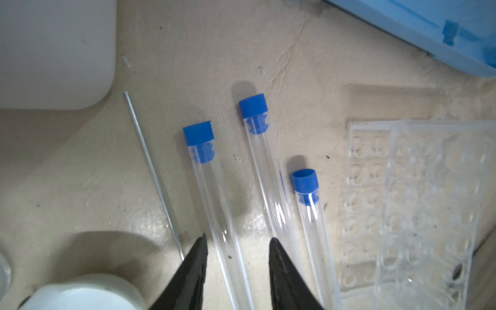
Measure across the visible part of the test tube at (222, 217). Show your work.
True size: about 1.6 cm
Endpoints: (207, 221), (231, 215)
Size in the image = sqrt((231 - 207)^2 + (221 - 215)^2) = 25 px
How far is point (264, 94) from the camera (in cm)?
11.0
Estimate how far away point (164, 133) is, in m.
0.103
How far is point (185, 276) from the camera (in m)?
0.068
